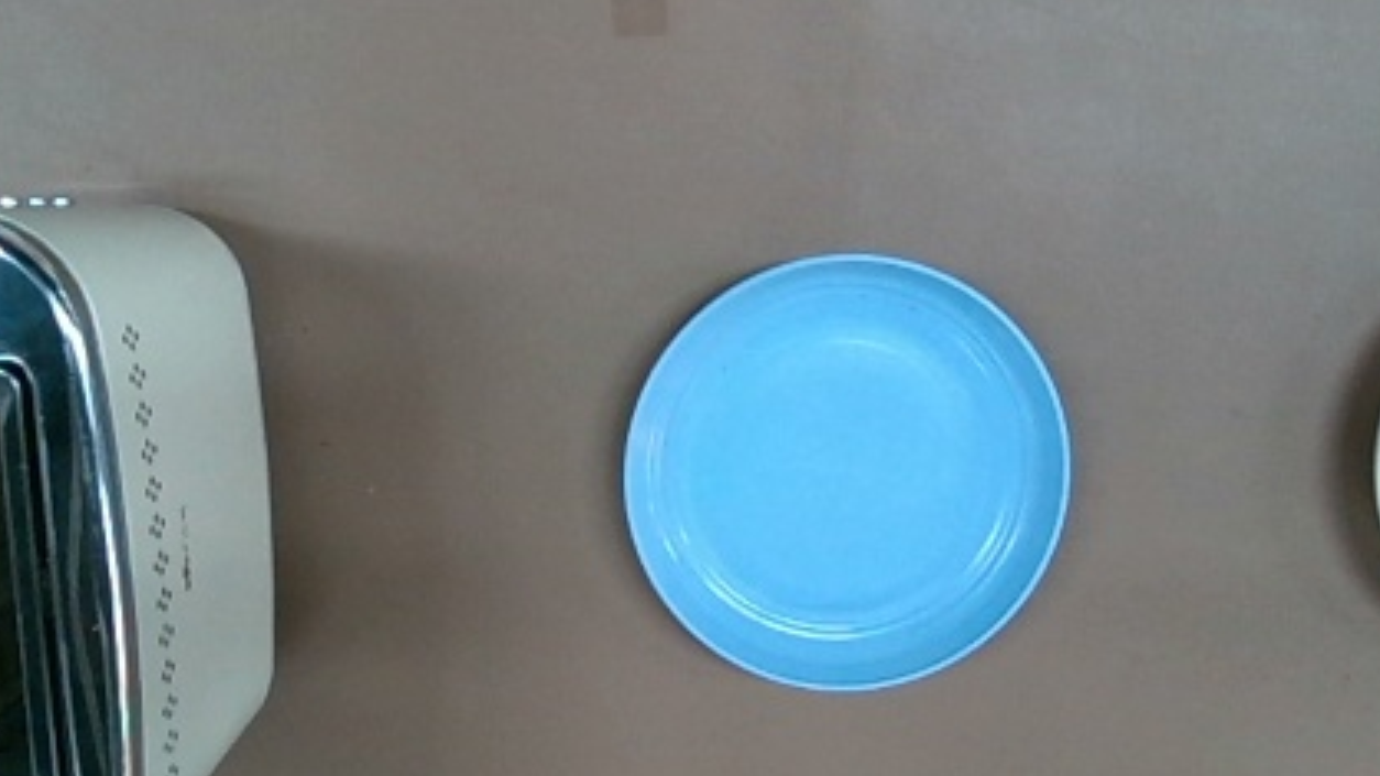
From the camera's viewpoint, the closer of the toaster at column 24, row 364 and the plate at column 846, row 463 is the toaster.
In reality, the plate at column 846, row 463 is 19.8 cm wide.
